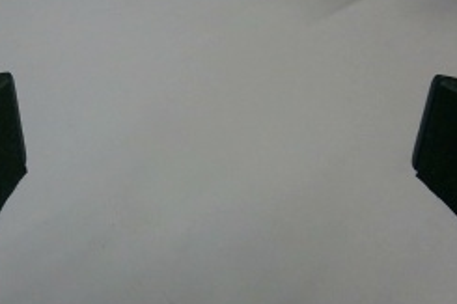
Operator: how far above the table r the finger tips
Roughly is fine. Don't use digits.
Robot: nine centimetres
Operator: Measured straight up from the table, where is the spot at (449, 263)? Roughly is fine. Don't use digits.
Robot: zero centimetres
